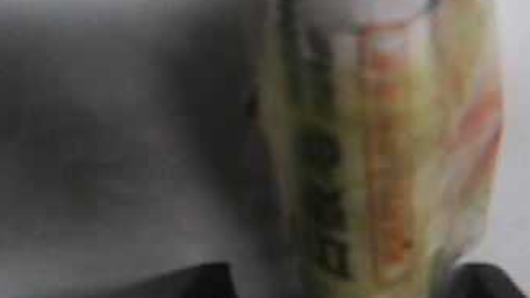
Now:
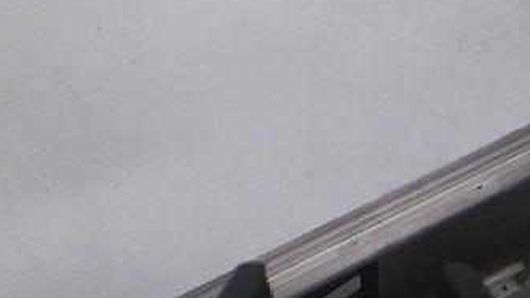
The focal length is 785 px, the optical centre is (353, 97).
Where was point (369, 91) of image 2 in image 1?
out of view
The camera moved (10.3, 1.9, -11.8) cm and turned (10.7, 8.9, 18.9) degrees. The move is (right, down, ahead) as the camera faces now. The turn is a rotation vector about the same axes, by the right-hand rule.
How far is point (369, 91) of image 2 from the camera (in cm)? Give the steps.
Match in image 1: out of view, so can't triangulate
Depth by eye ≈ 26.2 cm
